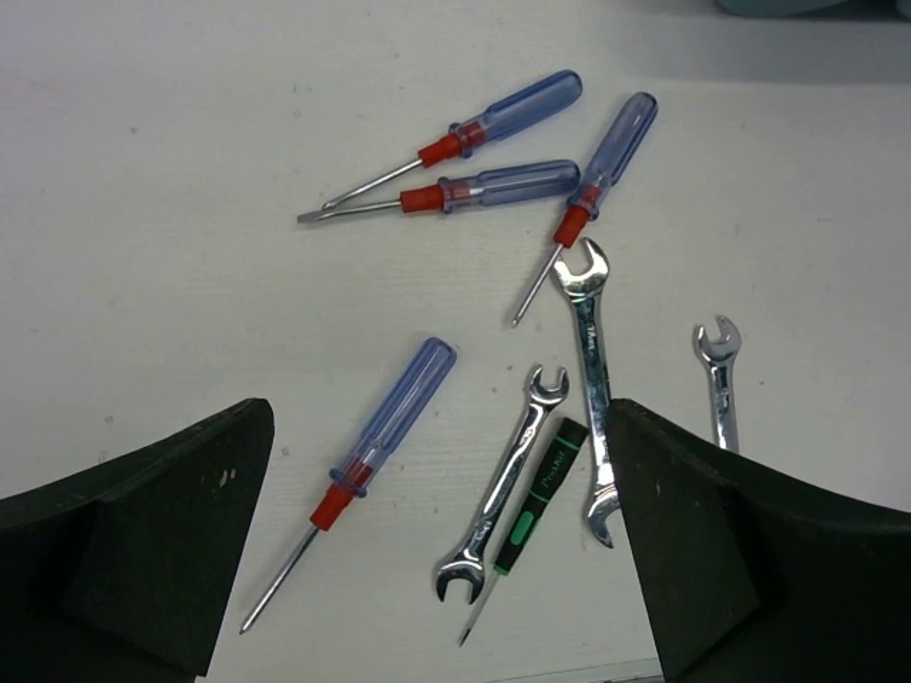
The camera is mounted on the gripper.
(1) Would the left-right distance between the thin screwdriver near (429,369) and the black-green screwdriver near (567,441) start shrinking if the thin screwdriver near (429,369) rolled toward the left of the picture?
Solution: No.
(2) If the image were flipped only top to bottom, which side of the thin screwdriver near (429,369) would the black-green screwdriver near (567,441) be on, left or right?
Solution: Right.
